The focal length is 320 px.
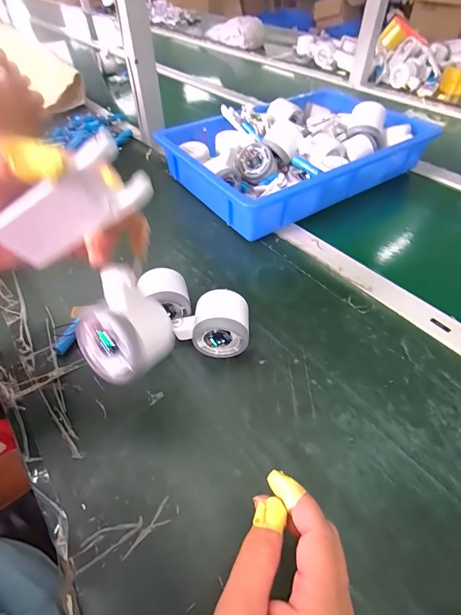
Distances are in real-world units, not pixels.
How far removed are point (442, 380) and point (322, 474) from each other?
0.17 m

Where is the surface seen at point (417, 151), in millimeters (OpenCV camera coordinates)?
(324, -270, 562)

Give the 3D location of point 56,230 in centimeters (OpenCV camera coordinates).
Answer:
(-11.2, -4.9, 20.7)

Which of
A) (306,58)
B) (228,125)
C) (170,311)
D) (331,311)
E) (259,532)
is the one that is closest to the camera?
(259,532)

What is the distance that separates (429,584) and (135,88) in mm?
787

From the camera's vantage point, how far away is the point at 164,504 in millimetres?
268

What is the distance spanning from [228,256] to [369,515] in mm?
335

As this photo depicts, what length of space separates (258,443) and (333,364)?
0.12 m

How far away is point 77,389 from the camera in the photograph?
33.3 cm

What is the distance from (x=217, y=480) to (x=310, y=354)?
0.528ft

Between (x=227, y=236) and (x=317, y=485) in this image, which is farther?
(x=227, y=236)

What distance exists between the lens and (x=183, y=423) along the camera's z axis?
0.31 meters

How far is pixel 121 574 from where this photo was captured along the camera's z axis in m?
0.24

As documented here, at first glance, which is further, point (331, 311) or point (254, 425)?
point (331, 311)

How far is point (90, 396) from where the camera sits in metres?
0.33

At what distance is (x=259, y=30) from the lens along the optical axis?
1.17 m

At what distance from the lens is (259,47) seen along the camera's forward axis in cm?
119.1

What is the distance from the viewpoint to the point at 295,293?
42.1 cm

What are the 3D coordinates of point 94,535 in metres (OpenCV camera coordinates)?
(-0.107, 0.179, 0.255)

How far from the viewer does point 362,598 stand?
228mm

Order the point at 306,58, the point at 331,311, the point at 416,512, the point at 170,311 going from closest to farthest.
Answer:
the point at 416,512, the point at 170,311, the point at 331,311, the point at 306,58

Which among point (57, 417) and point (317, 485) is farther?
point (57, 417)

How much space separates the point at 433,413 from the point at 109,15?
2.32 meters
